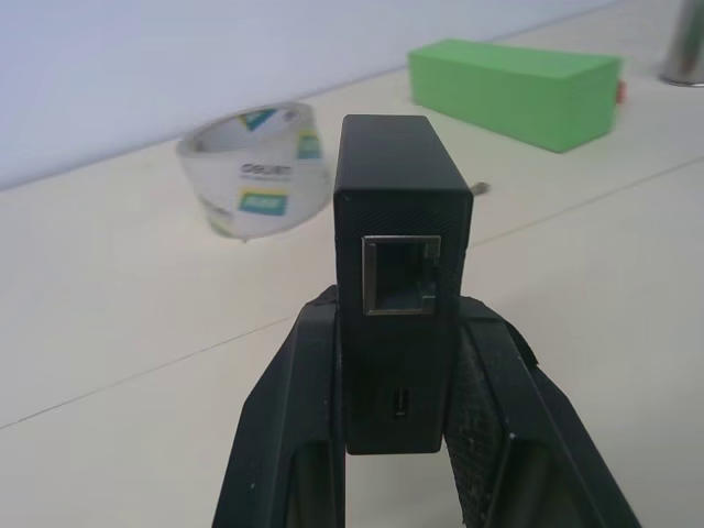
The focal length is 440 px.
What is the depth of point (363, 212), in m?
0.068
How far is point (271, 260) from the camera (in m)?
0.275
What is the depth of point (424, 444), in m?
0.085
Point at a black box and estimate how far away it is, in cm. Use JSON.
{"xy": [402, 193], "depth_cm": 6.5}
